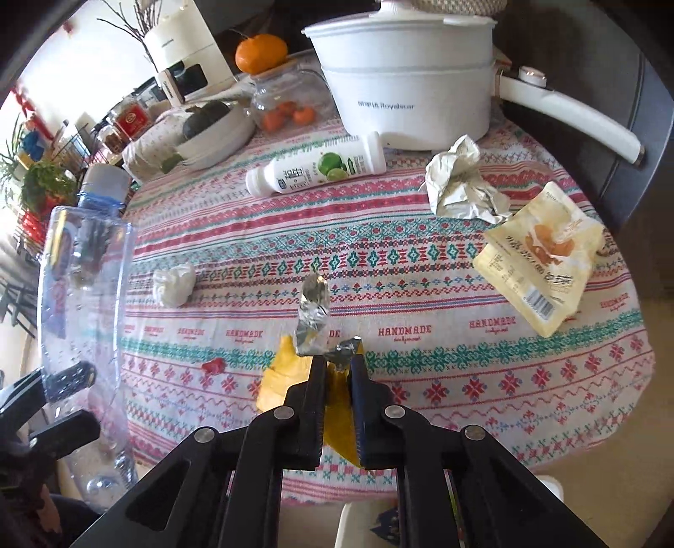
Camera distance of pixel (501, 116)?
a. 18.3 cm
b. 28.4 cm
b
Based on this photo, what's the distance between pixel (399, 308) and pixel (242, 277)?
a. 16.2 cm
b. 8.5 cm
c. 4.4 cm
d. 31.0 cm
a
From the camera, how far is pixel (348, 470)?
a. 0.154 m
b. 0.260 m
a
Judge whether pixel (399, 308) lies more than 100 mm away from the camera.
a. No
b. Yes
b
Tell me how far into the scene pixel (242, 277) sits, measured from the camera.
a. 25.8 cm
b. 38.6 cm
a
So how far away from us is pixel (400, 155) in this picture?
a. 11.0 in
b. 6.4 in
a
